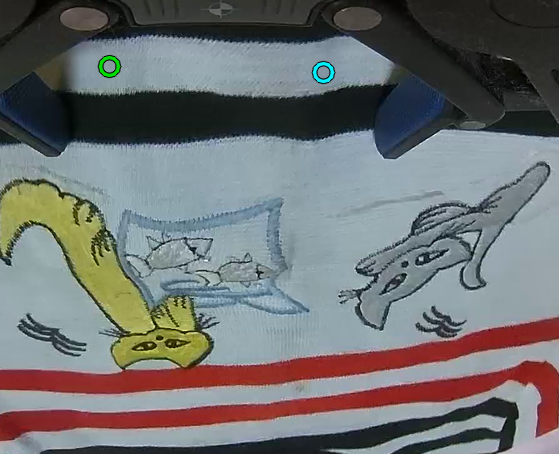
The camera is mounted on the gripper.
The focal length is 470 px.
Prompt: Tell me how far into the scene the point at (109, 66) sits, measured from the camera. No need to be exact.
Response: approximately 5 in

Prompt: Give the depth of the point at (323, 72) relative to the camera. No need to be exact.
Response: approximately 5 in

